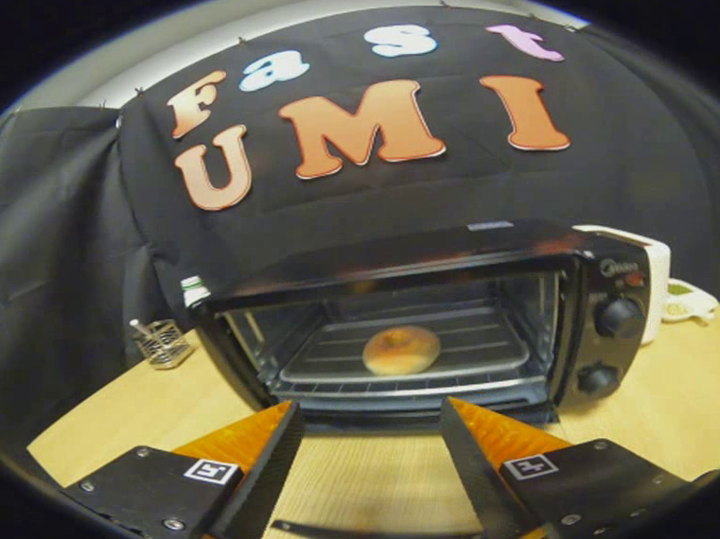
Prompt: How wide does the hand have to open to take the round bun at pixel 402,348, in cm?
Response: 6.8 centimetres

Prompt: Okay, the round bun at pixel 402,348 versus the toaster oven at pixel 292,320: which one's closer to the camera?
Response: the round bun

